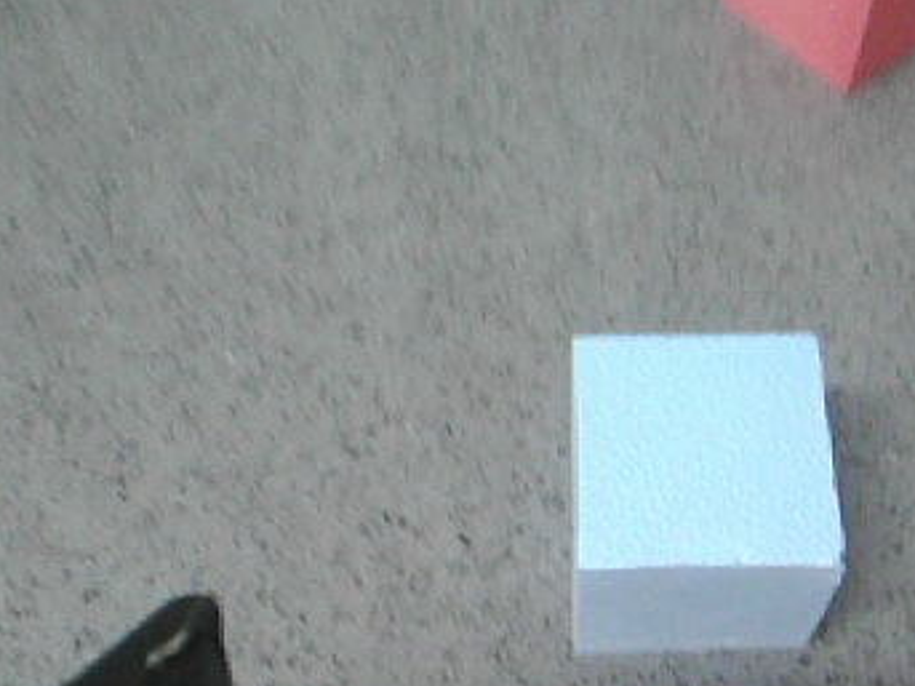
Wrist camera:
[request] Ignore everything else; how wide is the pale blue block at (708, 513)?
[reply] 5.8 centimetres
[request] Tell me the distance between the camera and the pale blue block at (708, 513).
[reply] 28.9 centimetres
